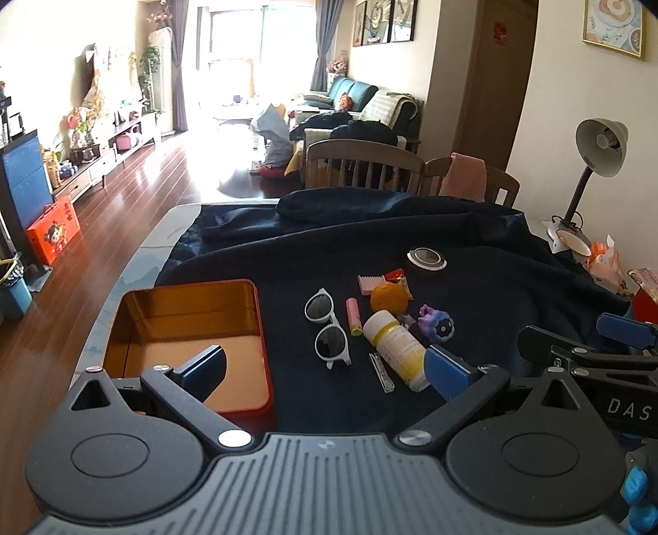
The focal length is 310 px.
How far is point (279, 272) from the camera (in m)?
0.486
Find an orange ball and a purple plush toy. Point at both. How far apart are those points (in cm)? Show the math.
Orange ball: at (389, 298), depth ≈ 40.6 cm
Purple plush toy: at (438, 323), depth ≈ 37.3 cm
Difference across the image ≈ 6.7 cm
Depth difference = 40.6 - 37.3 = 3.3 cm
Total distance = √(difference across the image² + depth difference²) = √(6.7² + 3.3²) = 7.5 cm
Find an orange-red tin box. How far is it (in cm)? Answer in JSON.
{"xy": [185, 341], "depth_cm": 38.6}
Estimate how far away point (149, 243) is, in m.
0.533
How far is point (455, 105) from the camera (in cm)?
188.1
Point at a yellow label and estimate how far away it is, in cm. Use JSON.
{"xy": [397, 350], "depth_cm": 34.4}
